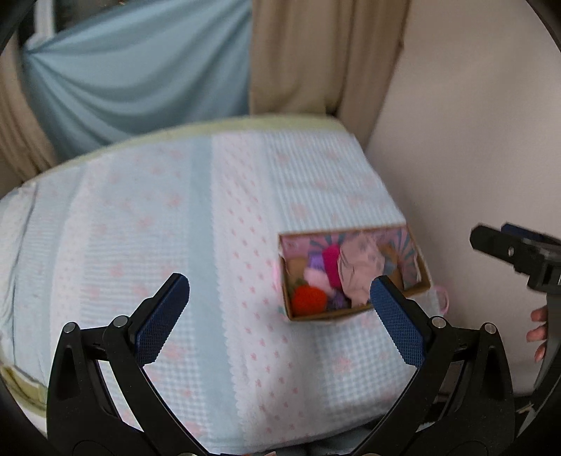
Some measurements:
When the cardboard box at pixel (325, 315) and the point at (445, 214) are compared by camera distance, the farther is the point at (445, 214).
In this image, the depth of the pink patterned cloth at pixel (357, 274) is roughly 0.385m.
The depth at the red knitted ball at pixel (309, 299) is 0.394m.
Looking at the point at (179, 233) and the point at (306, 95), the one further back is the point at (306, 95).
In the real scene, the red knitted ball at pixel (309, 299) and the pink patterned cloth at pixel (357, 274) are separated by 0.104m, point to point.
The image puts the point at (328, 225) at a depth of 0.568m.
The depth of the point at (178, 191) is 0.595m.
